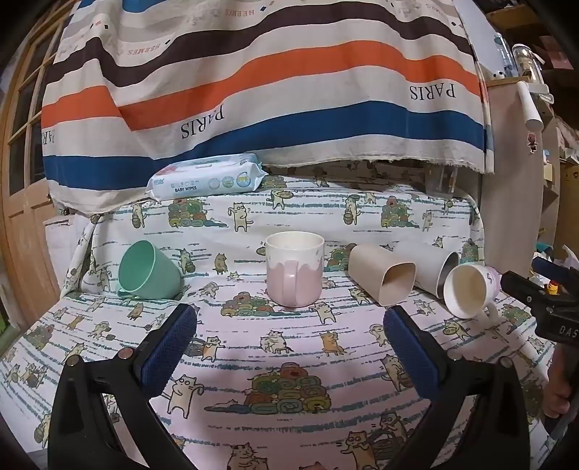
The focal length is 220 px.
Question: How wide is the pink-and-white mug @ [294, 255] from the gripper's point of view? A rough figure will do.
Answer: ~76mm

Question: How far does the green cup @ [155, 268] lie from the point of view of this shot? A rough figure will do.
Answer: ~289mm

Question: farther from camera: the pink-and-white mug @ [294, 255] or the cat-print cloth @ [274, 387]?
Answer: The pink-and-white mug

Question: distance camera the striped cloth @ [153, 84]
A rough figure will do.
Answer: ~287mm

